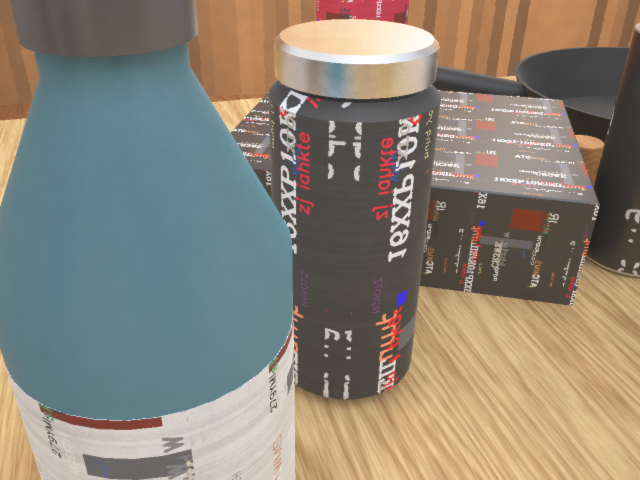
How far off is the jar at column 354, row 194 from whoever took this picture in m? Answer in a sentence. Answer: Along the camera's viewing axis, the jar at column 354, row 194 is 0.214 m out.
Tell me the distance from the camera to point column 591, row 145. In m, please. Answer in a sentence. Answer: From the lens, point column 591, row 145 is about 0.430 m away.
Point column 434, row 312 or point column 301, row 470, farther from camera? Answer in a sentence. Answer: Of the two, point column 434, row 312 and point column 301, row 470, the farther is point column 434, row 312.
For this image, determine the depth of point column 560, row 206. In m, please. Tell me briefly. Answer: Point column 560, row 206 is at a depth of 0.305 m.
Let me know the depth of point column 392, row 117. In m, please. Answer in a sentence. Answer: Relative to the camera, point column 392, row 117 sits at a depth of 0.203 m.
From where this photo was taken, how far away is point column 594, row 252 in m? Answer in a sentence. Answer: The range from the camera to point column 594, row 252 is 0.359 m.
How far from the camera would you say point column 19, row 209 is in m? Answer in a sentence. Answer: The camera sees point column 19, row 209 at a depth of 0.109 m.
